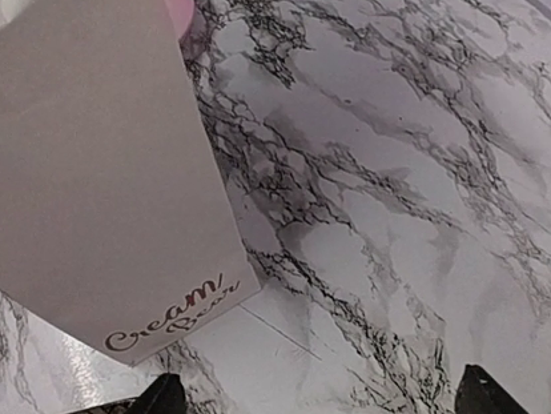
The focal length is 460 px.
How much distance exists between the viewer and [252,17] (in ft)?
1.543

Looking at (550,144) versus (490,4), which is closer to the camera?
(550,144)

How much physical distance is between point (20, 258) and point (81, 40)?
0.095m

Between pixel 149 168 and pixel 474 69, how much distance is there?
35.4cm

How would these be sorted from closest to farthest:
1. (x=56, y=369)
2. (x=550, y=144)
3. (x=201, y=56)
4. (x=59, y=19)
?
1. (x=59, y=19)
2. (x=56, y=369)
3. (x=550, y=144)
4. (x=201, y=56)

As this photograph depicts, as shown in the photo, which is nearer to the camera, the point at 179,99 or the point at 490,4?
the point at 179,99

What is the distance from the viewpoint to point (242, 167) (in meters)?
0.374

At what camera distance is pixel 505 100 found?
14.95 inches

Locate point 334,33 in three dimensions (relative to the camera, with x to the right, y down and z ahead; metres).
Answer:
(0.059, -0.177, 0.445)

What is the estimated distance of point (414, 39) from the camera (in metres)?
0.430

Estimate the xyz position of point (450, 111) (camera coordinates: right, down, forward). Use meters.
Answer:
(0.155, -0.084, 0.379)

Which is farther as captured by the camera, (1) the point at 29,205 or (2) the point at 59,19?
(1) the point at 29,205

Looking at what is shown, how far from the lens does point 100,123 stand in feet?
0.461

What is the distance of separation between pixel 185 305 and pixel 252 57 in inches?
10.57

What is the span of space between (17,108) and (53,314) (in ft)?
0.398

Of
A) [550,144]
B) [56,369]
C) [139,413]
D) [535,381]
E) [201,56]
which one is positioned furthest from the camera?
[201,56]

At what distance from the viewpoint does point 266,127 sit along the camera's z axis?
0.391 meters

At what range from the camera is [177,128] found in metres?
0.163

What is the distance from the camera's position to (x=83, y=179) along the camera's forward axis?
0.153 metres

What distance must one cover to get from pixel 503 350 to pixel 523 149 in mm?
176

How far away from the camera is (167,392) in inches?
3.48

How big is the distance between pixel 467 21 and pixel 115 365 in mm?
468

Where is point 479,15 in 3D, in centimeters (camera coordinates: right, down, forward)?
(22.6, -21.1, 44.3)
